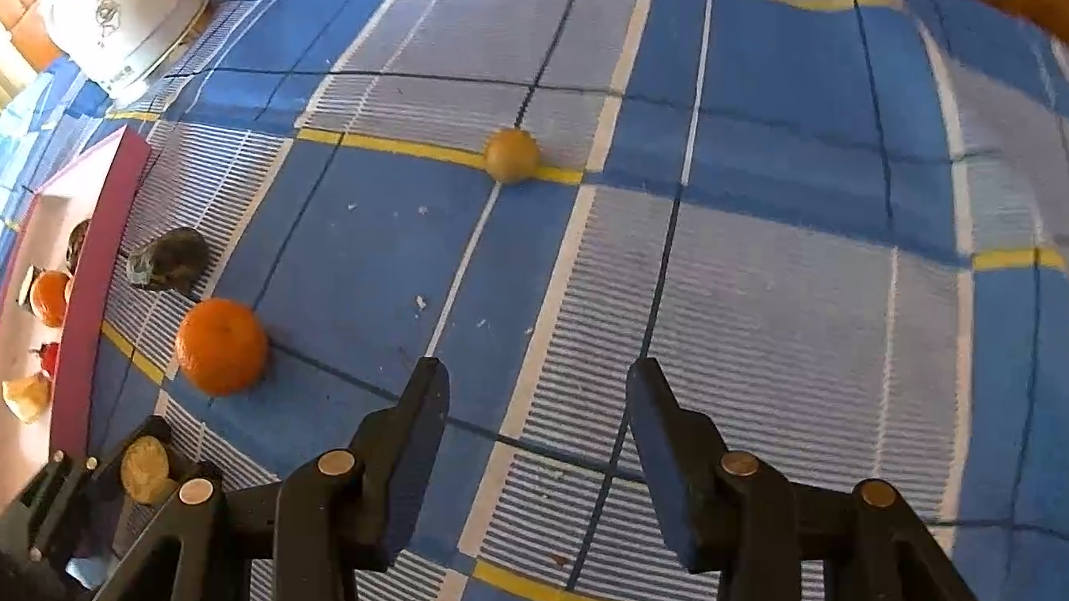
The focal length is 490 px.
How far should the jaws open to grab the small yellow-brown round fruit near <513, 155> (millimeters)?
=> I'd say 23 millimeters.
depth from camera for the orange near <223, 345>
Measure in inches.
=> The orange near <223, 345> sits about 6.4 inches away.
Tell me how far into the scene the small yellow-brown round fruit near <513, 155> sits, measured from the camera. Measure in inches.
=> Depth: 7.7 inches.
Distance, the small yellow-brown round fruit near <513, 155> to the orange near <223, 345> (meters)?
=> Around 0.142 meters, point to point.
